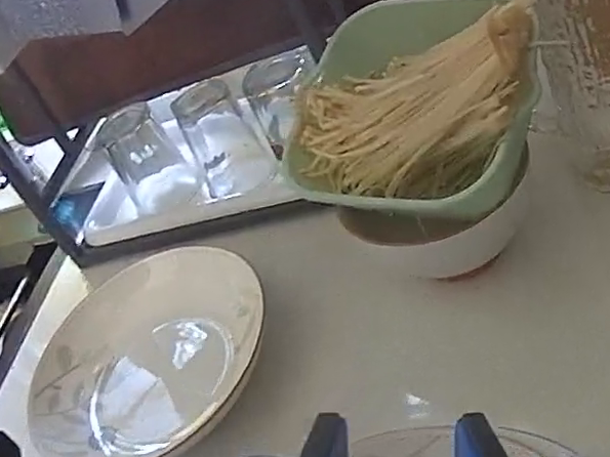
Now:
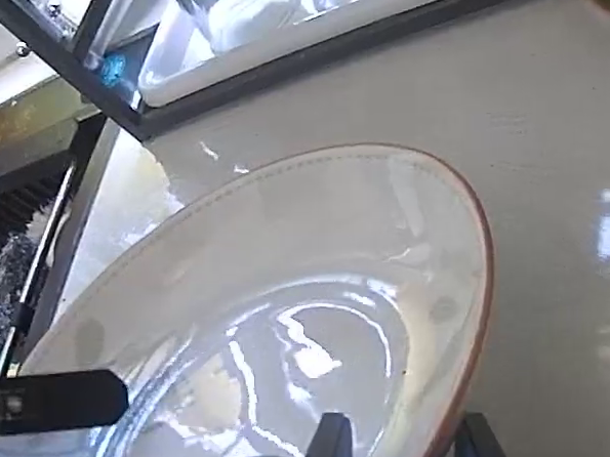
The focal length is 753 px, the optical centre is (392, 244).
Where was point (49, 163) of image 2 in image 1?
[9, 272]
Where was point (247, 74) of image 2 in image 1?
[159, 234]
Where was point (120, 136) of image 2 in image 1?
[65, 262]
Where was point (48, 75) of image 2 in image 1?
[15, 205]
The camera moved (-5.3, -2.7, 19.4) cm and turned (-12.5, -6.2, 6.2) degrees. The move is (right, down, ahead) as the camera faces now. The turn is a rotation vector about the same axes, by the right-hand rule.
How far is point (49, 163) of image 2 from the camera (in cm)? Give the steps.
Same point in image 1: (9, 272)
Lens distortion: too large to triangulate
Depth ~ 51.3 cm
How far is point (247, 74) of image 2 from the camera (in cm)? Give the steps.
Same point in image 1: (159, 234)
Lens distortion: too large to triangulate
Depth ~ 40.1 cm
